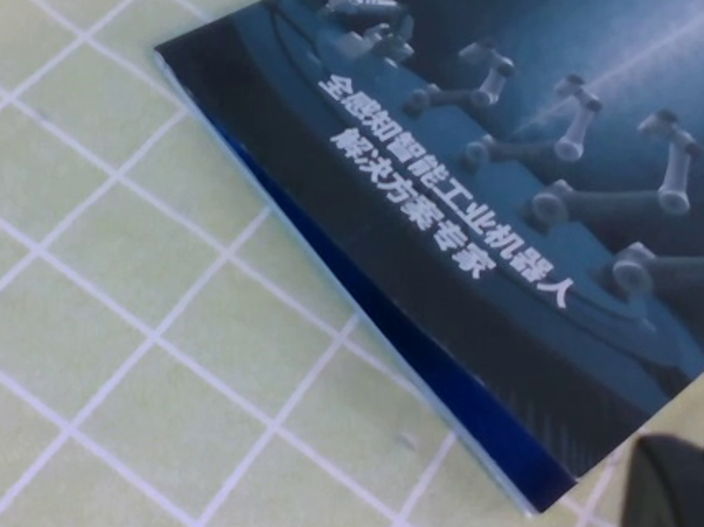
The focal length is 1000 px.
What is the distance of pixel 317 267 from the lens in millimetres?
353

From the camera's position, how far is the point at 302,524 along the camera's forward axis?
0.313 metres

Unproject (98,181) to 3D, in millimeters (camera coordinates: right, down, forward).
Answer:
(-89, -29, 347)

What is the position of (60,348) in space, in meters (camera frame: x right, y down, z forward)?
(-0.094, 0.027, 0.319)

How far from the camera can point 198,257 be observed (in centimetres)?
34.4

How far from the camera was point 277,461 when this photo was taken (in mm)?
320

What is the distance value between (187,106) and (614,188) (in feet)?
0.530

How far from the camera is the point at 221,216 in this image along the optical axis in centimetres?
35.3

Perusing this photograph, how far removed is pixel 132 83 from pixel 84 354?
10.9 cm

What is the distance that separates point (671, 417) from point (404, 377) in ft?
0.315

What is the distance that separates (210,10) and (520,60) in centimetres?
12.6

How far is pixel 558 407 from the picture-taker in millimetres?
321

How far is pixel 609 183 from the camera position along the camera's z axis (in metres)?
0.378

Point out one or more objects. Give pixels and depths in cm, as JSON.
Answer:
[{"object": "book", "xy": [553, 104], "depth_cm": 39.6}]

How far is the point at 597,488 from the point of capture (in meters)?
0.340
